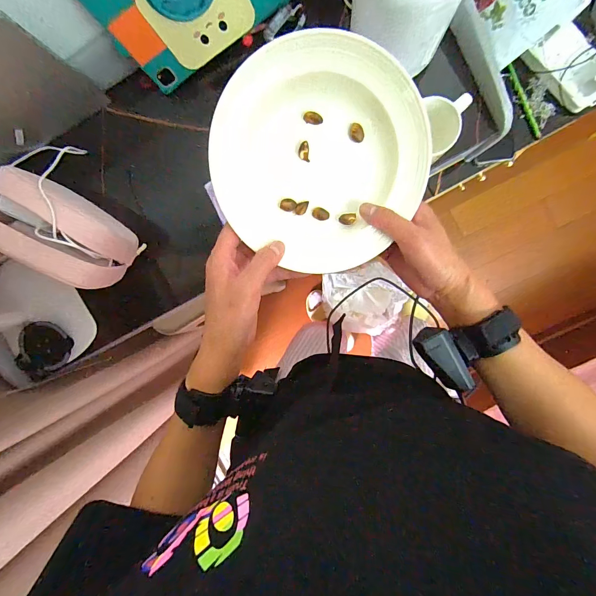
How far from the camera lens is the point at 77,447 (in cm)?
66.5

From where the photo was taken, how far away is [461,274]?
0.322 meters

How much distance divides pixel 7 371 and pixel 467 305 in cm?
77.7

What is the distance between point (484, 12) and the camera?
0.568 meters

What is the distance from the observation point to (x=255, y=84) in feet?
0.927

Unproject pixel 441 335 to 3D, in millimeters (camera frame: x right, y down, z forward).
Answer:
(143, 38, 334)

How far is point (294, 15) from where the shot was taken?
541 mm

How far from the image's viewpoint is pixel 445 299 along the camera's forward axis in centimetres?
33.8

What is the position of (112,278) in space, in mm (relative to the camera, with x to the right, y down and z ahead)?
(-331, -35, 596)

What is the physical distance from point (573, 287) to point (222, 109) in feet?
5.402

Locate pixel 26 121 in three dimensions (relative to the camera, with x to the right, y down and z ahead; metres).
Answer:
(-0.462, -0.301, 0.566)

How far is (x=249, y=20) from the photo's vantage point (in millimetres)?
535

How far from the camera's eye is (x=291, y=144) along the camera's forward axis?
1.054 ft

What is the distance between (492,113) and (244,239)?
1.608 feet

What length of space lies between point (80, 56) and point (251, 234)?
0.501 metres

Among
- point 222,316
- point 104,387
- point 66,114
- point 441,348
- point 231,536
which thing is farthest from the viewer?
point 104,387

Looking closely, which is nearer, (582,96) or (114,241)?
(114,241)

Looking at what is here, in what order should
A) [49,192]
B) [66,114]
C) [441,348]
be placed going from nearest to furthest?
[441,348] → [49,192] → [66,114]

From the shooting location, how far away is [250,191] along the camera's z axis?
1.044ft

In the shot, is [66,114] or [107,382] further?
[107,382]

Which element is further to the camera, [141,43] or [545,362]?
[141,43]

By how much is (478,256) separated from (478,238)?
73 millimetres

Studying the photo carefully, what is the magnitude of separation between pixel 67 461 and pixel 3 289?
35.6 cm
